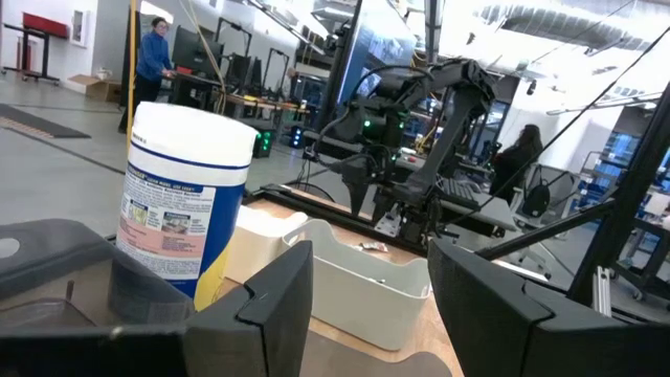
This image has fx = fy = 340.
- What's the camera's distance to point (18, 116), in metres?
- 3.398 metres
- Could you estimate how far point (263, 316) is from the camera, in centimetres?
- 6.1 centimetres
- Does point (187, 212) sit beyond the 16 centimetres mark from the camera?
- yes
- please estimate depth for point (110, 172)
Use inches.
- 111.9 inches
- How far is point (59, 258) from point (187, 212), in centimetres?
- 16.1 centimetres
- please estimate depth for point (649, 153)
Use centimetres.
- 56.4 centimetres
